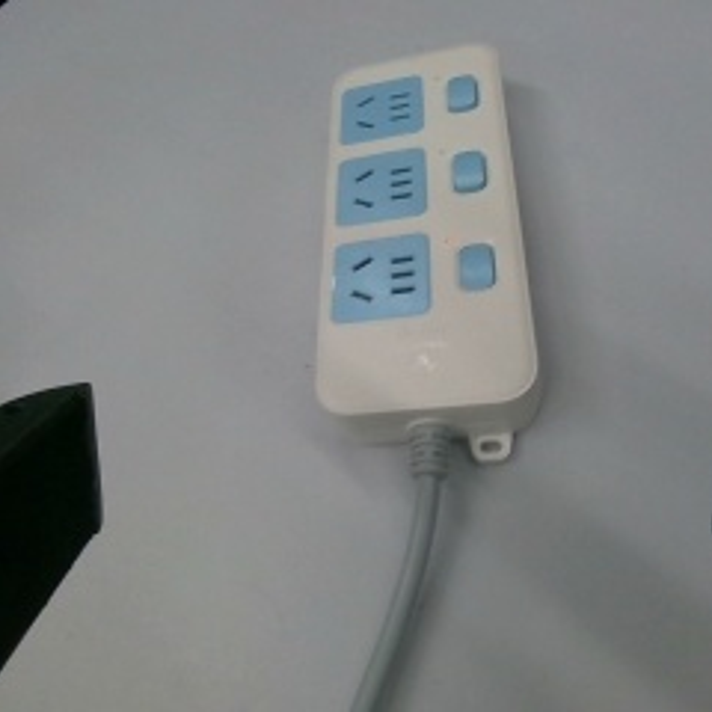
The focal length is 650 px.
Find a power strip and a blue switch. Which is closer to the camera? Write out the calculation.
Power strip: at (425, 315), depth ≈ 21.2 cm
Blue switch: at (470, 161), depth ≈ 23.6 cm
Comparison: 21.2 < 23.6
Closer: power strip
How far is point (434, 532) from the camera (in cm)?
19.9
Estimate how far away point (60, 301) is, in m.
0.307
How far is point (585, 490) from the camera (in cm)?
19.9
